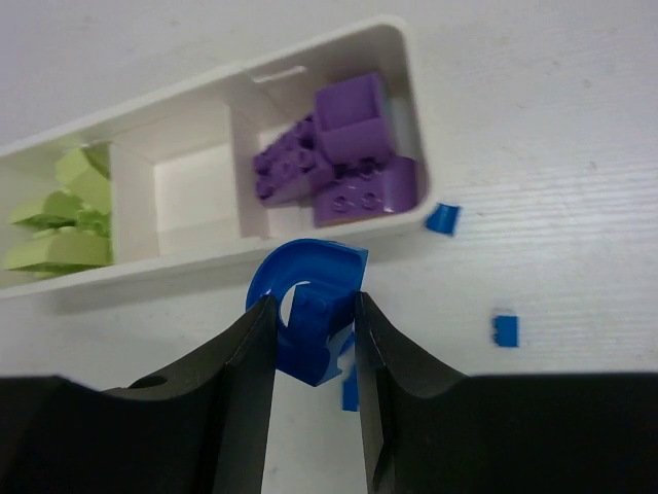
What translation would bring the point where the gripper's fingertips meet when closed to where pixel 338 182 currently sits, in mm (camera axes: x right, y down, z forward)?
(9, -56, 72)

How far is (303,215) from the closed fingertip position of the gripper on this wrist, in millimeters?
109

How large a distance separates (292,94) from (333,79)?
0.99 inches

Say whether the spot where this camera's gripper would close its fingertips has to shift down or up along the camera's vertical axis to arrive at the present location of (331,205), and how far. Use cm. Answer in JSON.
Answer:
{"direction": "up", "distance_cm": 4.4}

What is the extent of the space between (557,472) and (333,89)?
190mm

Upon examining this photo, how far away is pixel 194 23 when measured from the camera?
0.975 ft

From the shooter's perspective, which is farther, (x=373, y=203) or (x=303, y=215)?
(x=303, y=215)

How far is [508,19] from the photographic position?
227 millimetres

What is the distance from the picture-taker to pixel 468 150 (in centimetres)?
22.7

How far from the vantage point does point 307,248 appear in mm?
148

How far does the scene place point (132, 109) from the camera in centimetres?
22.6

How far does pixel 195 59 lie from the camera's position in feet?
0.963

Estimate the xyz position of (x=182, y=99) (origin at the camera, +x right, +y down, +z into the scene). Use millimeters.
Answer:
(-82, -83, 222)

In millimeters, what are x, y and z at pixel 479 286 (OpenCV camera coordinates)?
(80, 20, 218)

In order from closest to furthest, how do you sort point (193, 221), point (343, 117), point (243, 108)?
point (343, 117), point (243, 108), point (193, 221)

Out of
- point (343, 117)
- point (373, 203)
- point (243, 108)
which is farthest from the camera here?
point (243, 108)

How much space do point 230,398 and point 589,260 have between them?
200mm

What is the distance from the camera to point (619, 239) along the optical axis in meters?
0.200

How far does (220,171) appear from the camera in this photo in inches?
10.71

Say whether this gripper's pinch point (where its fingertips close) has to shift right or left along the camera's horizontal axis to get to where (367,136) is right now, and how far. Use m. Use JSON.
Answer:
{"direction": "right", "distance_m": 0.022}

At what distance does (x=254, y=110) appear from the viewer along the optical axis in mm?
241

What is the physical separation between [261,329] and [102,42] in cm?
33.2

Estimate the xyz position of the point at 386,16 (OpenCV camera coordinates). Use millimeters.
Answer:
(25, -107, 185)

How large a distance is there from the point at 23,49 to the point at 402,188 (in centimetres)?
36.8

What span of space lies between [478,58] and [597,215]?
0.108 meters

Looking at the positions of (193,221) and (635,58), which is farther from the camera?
(193,221)
